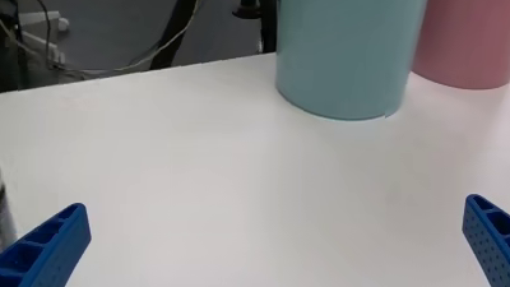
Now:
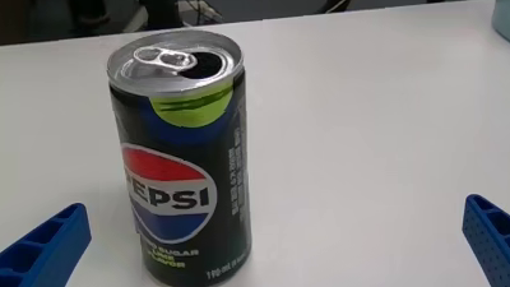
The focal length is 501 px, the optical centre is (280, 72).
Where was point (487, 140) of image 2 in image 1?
[241, 194]
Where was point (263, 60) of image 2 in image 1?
[70, 126]
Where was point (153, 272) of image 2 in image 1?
out of view
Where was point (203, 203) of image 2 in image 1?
out of view
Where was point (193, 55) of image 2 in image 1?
out of view
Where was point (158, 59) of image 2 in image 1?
out of view
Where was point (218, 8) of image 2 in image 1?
[73, 17]
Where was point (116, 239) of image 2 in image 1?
out of view
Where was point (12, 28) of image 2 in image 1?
out of view
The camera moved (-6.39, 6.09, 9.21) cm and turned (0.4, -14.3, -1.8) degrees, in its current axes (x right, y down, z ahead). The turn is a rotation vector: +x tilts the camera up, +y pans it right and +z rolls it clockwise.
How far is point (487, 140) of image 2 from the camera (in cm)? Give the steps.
In image 1: (241, 194)
Lens distortion: small
With the camera's turn undone = (241, 194) rotated by (-0.4, 14.3, 1.8) degrees = (363, 200)
Parallax in x = 363 − 487 = -124 px
Pixels from centre = 363 − 280 = 83 px
Depth = (focal length × move right − pixels from centre × move ahead) ÷ parallax = (501 × (-6.39) − 83 × 9.21) ÷ (-124) = (-3201.39 − 764.43) ÷ (-124) = -3965.82 ÷ (-124) = 32.0 cm
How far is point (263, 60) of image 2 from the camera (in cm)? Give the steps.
In image 1: (70, 126)
Lens distortion: small
With the camera's turn undone = (70, 126) rotated by (-0.4, 14.3, 1.8) degrees = (204, 121)
Parallax in y = 121 − 60 = 61 px
Pixels from centre = 121 − 72 = 49 px
Depth = (focal length × move down − pixels from centre × move ahead) ÷ parallax = (501 × 6.09 − 49 × 9.21) ÷ 61 = (3051.09 − 451.29) ÷ 61 = 2599.8 ÷ 61 = 42.6 cm
